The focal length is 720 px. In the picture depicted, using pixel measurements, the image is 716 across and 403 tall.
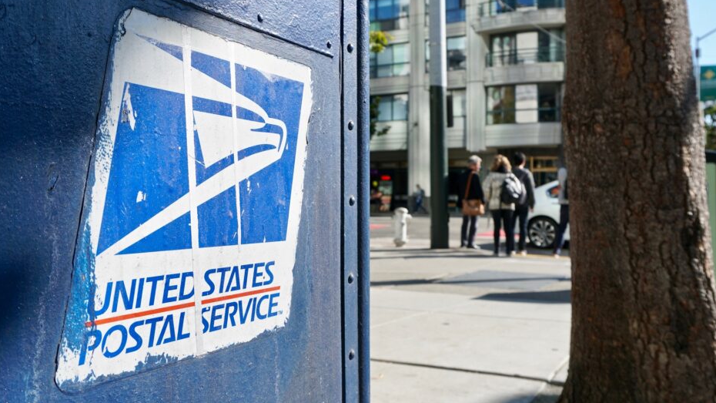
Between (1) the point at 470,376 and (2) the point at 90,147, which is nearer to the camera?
(2) the point at 90,147

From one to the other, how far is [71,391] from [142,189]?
363 millimetres

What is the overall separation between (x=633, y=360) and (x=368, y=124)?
1715mm

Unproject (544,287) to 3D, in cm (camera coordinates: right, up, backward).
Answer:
(201, -93, -778)

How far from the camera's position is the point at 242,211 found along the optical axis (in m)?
1.53

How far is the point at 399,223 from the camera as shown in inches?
517

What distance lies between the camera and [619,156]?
3074 millimetres

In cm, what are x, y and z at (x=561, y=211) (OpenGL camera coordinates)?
(307, -15, -1091)

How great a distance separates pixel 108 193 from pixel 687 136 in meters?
2.54

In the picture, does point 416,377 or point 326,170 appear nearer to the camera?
point 326,170

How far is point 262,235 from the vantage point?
5.23ft

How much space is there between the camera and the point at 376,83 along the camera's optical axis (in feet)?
127

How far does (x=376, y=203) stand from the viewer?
38.5 m

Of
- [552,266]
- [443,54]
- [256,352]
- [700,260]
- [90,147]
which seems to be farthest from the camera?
[443,54]

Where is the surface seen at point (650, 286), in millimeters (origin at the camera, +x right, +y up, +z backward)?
(1212, -350, -2996)

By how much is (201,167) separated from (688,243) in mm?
2294

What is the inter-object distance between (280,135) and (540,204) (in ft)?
39.5

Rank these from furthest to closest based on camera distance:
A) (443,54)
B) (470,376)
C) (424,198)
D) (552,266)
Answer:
1. (424,198)
2. (443,54)
3. (552,266)
4. (470,376)

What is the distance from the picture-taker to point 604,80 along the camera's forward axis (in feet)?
10.2

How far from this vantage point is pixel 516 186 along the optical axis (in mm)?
10851

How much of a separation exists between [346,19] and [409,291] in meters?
5.82

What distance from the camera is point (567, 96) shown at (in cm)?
331

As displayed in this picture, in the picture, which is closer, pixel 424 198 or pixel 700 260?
pixel 700 260
